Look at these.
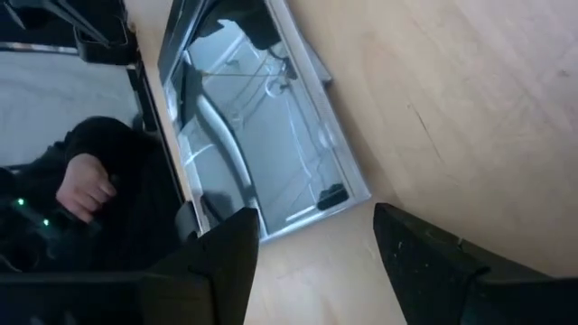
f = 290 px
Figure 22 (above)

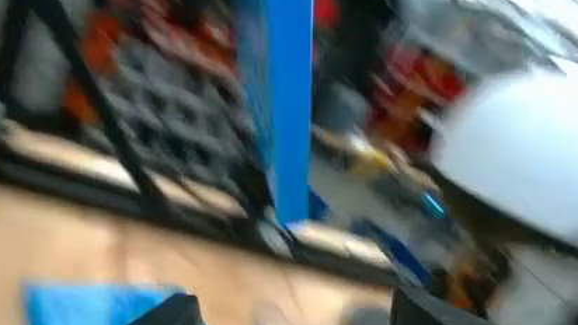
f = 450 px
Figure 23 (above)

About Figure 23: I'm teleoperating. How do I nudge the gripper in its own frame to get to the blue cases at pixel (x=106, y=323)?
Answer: 14.8 centimeters left, 17.3 centimeters down, 26.3 centimeters forward
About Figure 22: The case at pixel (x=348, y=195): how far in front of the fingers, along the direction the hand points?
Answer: approximately 0.7 centimeters
